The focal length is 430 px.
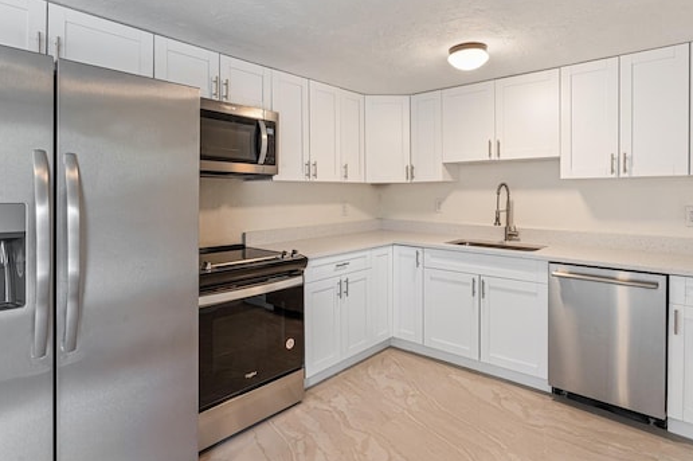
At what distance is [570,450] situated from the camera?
7.14 ft

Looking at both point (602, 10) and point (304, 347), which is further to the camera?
point (304, 347)

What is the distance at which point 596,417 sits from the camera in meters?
2.51

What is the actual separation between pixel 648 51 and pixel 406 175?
6.26ft

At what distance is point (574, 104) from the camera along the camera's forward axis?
293cm

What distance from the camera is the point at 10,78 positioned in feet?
4.74

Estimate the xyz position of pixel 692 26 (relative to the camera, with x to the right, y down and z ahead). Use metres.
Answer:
(1.83, -1.08, 2.27)

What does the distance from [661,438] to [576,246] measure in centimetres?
136

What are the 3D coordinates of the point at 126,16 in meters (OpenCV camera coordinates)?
(-1.08, -1.05, 2.22)

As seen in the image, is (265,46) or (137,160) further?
(265,46)

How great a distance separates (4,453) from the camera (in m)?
1.45

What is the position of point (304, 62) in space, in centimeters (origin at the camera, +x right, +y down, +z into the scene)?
(-28, -111, 293)

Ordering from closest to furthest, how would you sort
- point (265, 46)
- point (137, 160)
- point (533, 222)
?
point (137, 160) < point (265, 46) < point (533, 222)

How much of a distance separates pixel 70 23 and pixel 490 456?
293 centimetres

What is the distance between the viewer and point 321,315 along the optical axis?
2.96 meters

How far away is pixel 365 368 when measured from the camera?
129 inches

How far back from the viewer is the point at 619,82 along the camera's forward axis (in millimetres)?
2733

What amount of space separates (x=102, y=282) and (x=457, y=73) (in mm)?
2662

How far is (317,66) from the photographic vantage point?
3.02 metres

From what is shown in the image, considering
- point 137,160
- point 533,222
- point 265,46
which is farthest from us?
point 533,222

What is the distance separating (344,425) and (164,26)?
2.39 metres

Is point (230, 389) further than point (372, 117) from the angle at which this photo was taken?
No

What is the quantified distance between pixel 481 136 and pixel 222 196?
6.63 feet
